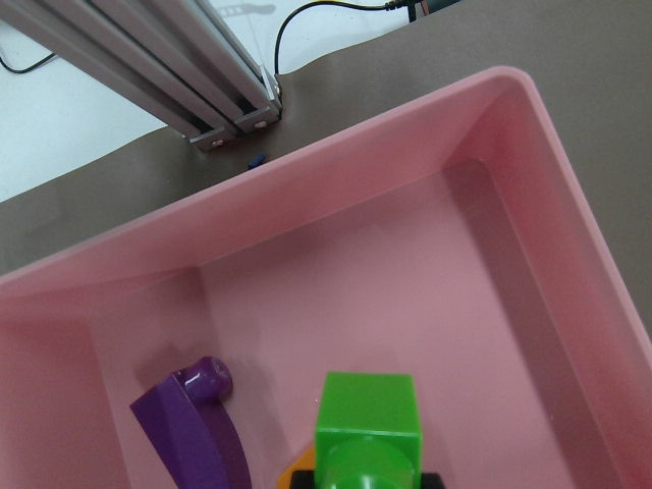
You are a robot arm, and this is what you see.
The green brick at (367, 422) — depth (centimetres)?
13.8

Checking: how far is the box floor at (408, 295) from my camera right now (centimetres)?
30.1

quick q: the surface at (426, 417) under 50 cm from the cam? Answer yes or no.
Yes.

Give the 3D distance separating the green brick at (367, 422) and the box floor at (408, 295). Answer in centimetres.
16.8

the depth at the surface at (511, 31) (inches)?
12.0

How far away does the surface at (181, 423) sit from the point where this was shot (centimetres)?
29.3

